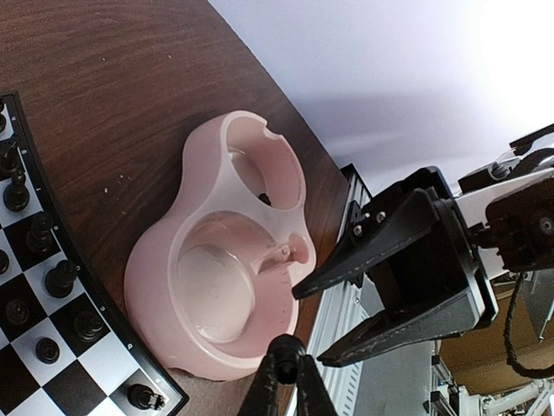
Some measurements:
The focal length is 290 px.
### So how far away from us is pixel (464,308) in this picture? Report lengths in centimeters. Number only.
12.2

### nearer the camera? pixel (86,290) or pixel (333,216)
pixel (86,290)

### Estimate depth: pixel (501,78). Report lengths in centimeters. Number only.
45.1

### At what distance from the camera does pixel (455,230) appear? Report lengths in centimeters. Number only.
13.5

